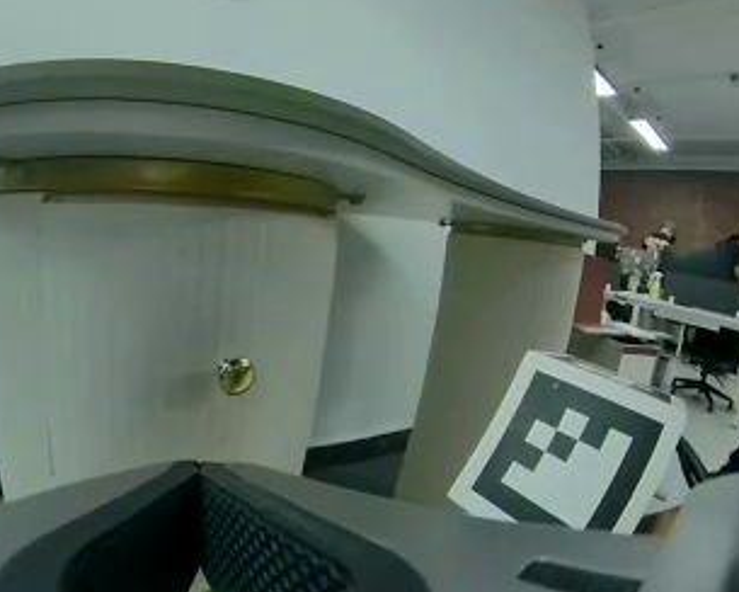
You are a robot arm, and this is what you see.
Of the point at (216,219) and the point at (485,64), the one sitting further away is the point at (485,64).
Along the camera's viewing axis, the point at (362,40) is eighty-five centimetres out.
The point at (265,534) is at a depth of eight centimetres.
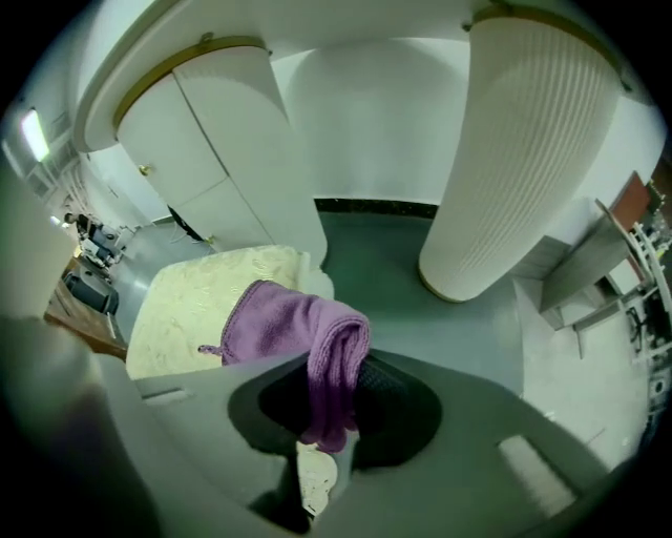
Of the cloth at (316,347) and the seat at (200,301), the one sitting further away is the seat.
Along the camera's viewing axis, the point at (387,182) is sixty-three centimetres out.
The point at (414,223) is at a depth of seventy-one centimetres.
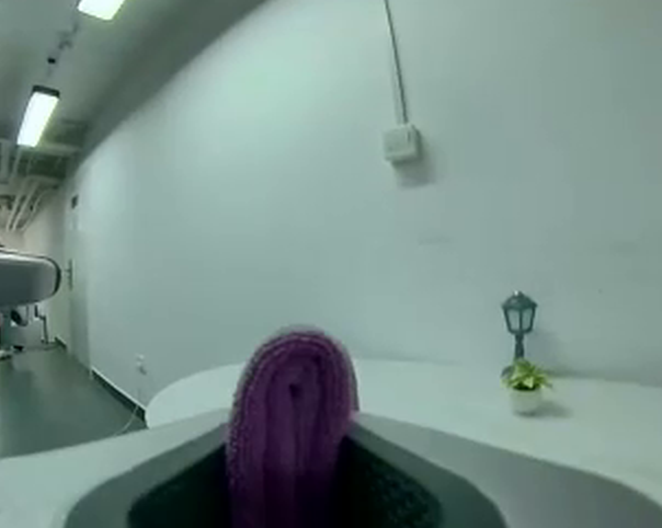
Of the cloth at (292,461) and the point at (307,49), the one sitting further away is the point at (307,49).
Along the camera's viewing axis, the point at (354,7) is ninety-three centimetres out.
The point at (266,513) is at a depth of eight centimetres.
